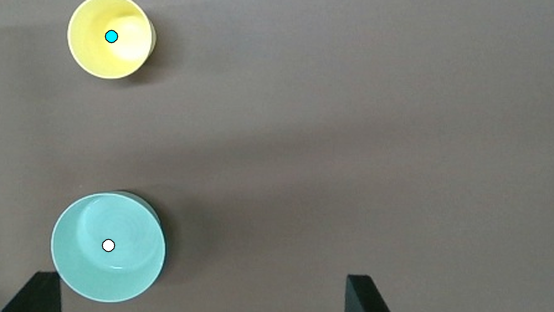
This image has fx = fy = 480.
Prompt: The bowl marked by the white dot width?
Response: ~4.8 in.

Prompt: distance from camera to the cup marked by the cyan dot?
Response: ~20.1 in.

